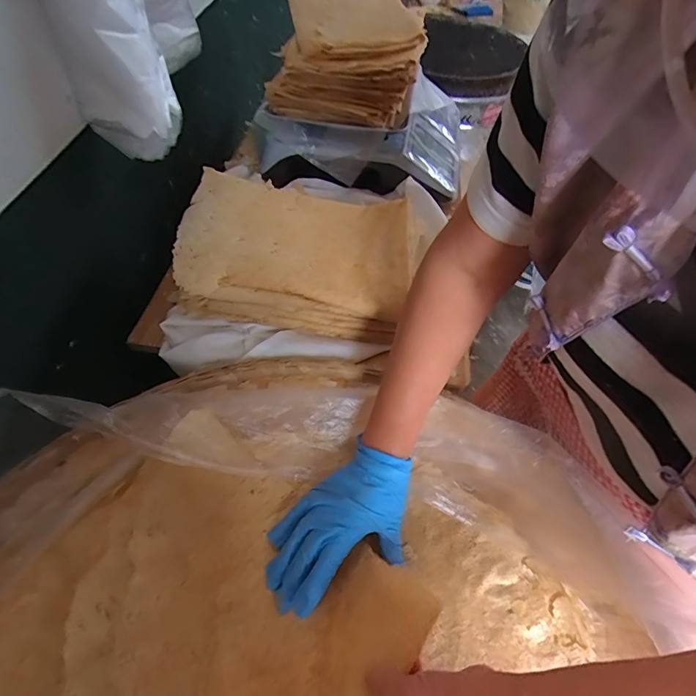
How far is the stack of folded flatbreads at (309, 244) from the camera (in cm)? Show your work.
Endpoints: (176, 234), (414, 272)
Real span ≈ 32.4 cm
Span in the image = √((414 − 176)² + (272 − 234)²) = 241 px
Focal length ≈ 420 px
Distance from the camera = focal length × real span / span in the image = 420 × 32.4 / 241 = 56.5 cm
